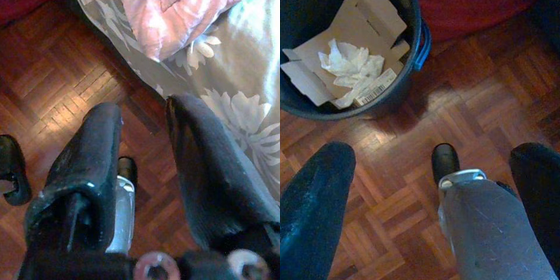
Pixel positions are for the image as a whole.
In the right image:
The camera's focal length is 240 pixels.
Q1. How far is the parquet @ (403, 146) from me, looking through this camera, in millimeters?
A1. Approximately 638 millimeters.

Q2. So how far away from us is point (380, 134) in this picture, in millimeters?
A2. Maybe 642 millimeters.

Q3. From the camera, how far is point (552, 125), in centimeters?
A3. I'd say 62.3 centimeters.

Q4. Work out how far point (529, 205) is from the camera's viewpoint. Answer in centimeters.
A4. I'd estimate 9.0 centimeters.

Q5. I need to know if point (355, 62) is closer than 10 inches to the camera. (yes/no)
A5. no

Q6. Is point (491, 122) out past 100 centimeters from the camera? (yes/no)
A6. no

